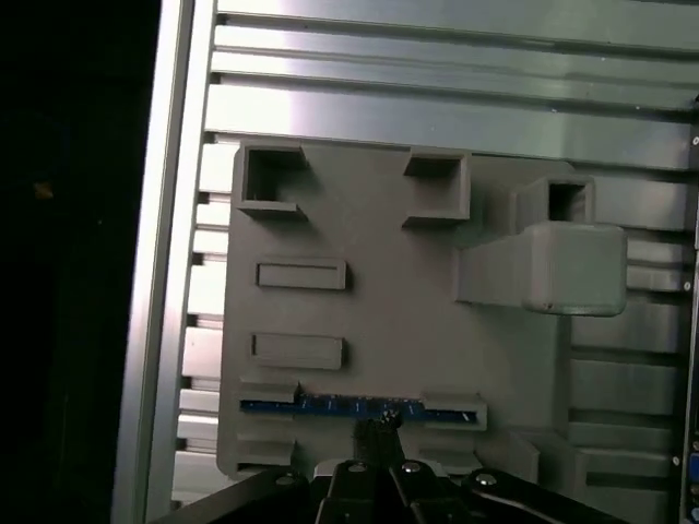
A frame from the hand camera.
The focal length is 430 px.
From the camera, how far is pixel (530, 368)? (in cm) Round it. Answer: 27 cm.
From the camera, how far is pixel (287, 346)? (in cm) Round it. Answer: 26 cm.
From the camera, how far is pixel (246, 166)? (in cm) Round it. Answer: 24 cm.
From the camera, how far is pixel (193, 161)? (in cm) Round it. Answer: 28 cm.
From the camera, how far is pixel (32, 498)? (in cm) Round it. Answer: 104 cm.
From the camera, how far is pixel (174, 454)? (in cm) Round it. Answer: 27 cm.
